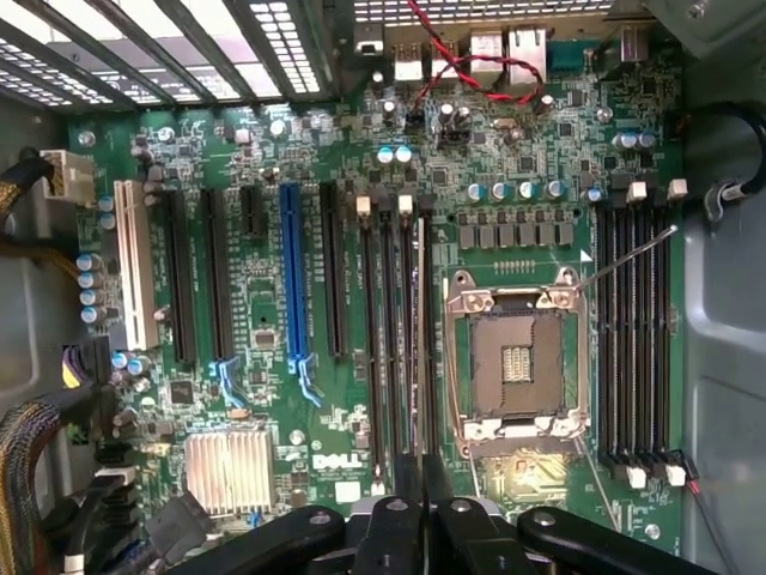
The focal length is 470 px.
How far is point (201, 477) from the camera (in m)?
0.253
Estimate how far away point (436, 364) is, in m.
0.256
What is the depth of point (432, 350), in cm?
25.5
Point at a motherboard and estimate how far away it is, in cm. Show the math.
Pixel: (336, 288)
Edge pixels: (82, 294), (682, 297)
Size in the image = sqrt((682 - 82)^2 + (297 - 294)^2) = 600 px
Physical size ≈ 31.9 cm
Distance = focal length * physical size / size in the image = 470 * 31.9 / 600 = 25.0 cm
